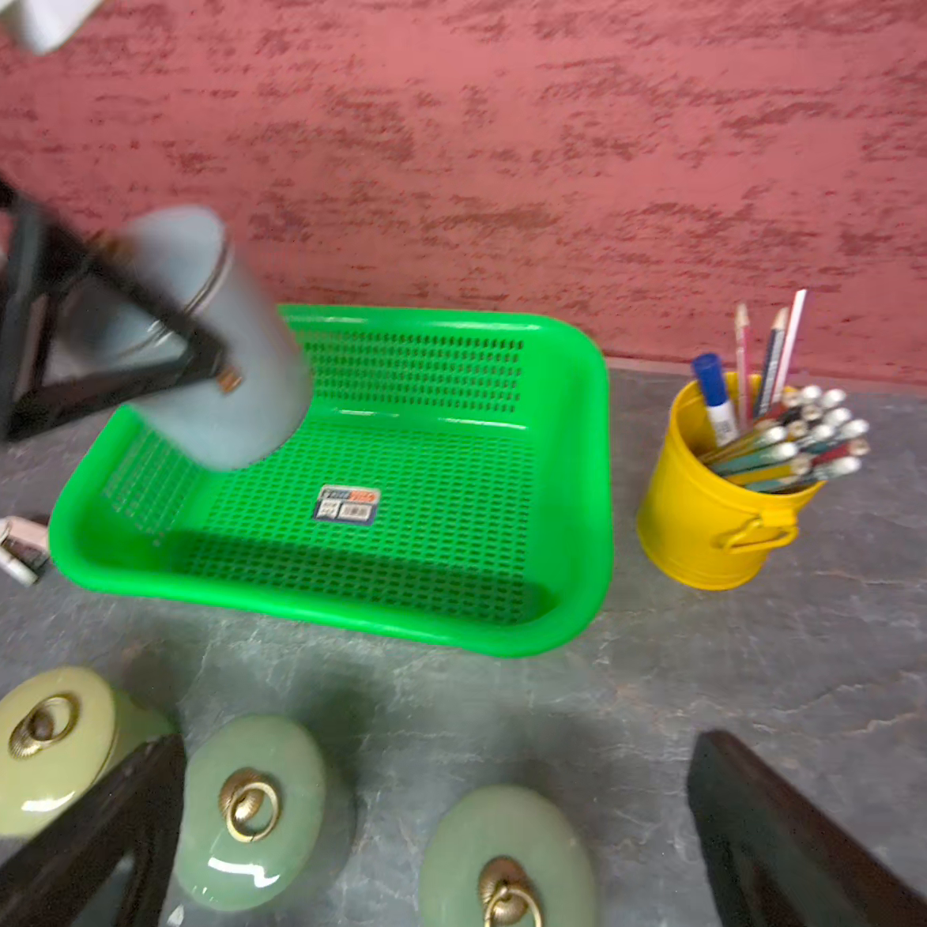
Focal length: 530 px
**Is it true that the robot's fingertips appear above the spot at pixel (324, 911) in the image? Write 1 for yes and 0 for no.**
1

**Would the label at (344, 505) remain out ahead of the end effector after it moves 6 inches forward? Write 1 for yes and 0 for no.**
1

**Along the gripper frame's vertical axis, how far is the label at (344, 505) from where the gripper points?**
down: 5.8 inches

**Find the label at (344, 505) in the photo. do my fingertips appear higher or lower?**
lower

